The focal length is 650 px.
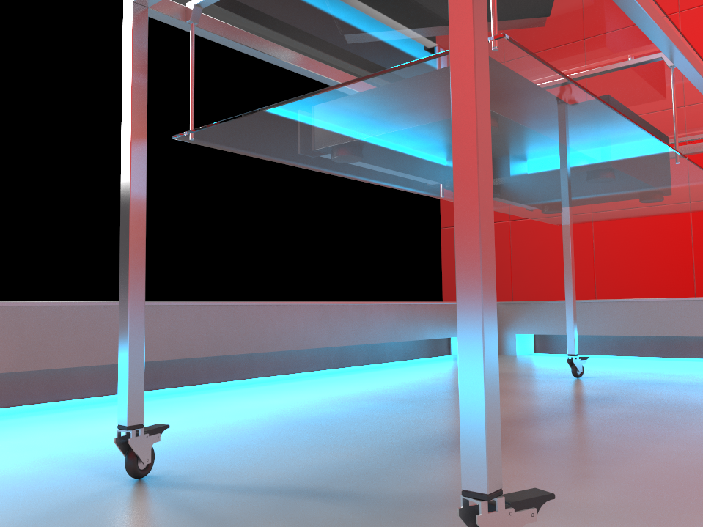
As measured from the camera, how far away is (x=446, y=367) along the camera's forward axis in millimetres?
2475

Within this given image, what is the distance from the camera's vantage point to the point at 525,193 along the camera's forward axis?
1.44 metres

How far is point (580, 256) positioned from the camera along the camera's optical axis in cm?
365

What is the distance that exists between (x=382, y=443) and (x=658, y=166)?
2.31ft

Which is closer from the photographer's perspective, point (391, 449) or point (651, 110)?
point (391, 449)

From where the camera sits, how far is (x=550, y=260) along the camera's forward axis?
12.4ft

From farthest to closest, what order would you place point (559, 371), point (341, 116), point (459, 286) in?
point (559, 371) > point (341, 116) > point (459, 286)

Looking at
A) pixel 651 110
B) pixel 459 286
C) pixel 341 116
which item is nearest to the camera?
pixel 459 286

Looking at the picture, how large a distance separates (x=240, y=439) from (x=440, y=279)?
3.19 metres

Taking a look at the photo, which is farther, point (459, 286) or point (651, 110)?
point (651, 110)

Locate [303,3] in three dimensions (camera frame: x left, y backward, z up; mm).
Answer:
(73, -978, 392)

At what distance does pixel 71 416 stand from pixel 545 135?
3.75 feet

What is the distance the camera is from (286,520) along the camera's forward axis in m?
0.70

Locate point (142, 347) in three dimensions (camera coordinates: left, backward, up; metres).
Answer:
(0.28, -0.88, -0.11)

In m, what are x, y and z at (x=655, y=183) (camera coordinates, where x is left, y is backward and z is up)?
(-0.63, -1.34, 0.17)

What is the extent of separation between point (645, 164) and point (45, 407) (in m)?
1.44

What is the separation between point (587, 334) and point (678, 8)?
73.5 inches

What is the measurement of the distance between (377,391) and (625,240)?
2.28m

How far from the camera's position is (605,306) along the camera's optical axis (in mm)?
2764

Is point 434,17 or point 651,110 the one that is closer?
point 434,17

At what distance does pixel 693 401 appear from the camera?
4.95ft

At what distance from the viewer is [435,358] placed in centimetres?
292

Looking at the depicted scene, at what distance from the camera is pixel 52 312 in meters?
1.49
